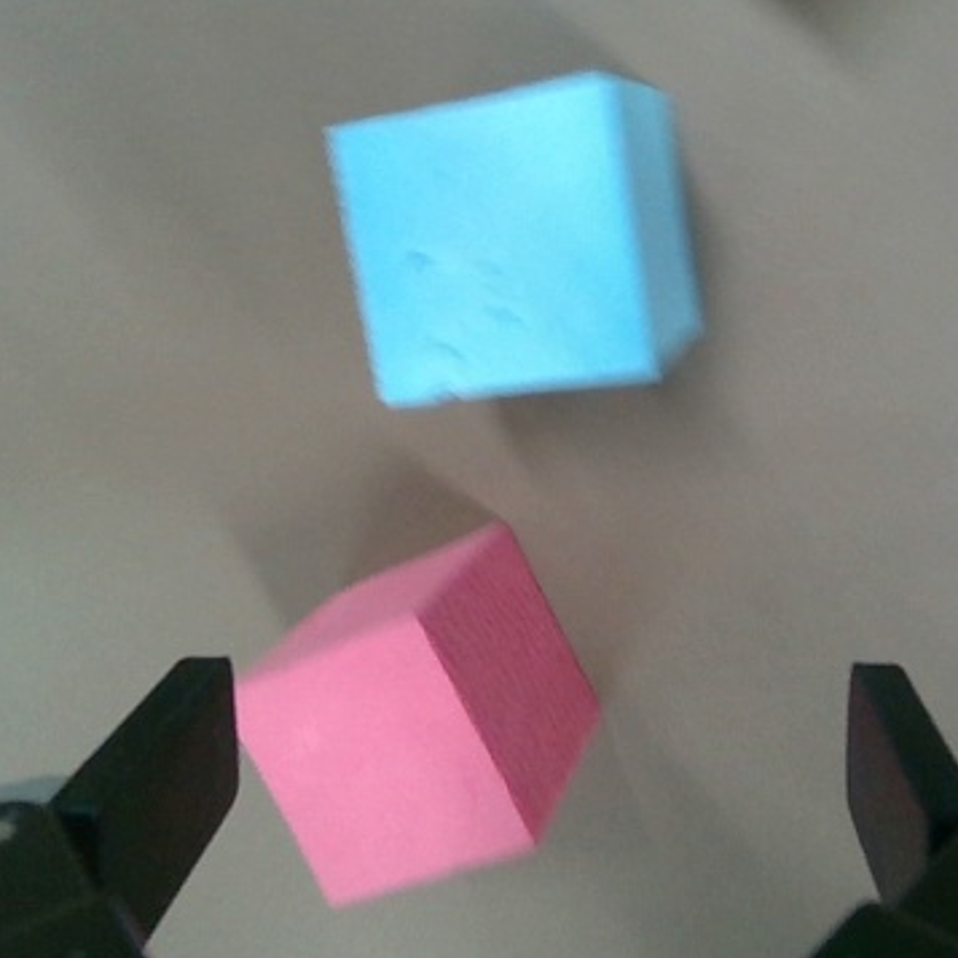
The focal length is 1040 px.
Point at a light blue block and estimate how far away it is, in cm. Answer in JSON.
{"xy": [511, 221], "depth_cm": 20.7}
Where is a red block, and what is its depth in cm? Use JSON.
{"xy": [422, 717], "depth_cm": 23.4}
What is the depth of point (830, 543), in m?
0.264
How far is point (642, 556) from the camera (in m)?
0.277
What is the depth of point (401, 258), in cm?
21.4
